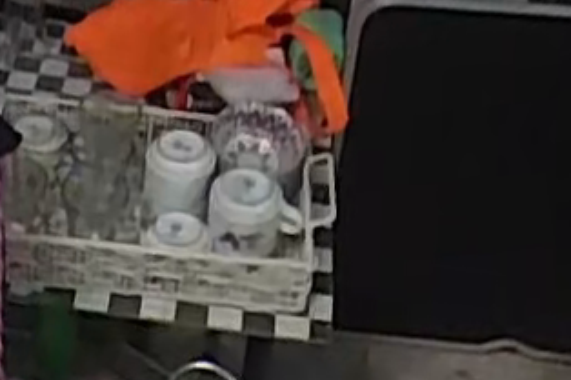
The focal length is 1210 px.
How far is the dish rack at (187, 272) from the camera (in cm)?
142.8
